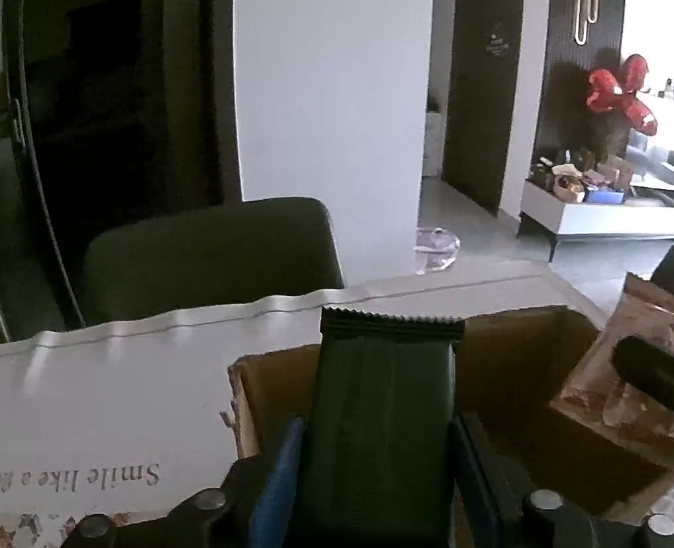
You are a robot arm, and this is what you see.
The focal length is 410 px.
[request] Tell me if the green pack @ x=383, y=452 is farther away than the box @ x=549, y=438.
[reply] no
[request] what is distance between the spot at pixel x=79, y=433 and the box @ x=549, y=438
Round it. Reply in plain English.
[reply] The actual distance between the spot at pixel x=79, y=433 and the box @ x=549, y=438 is close to 18 inches.
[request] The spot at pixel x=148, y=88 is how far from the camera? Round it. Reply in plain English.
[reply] The spot at pixel x=148, y=88 sits 46 inches from the camera.
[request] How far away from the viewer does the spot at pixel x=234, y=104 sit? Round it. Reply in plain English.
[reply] Relative to the camera, the spot at pixel x=234, y=104 sits at a depth of 43 inches.
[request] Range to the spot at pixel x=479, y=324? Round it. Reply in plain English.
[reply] From where the picture was taken, the spot at pixel x=479, y=324 is about 10 inches away.
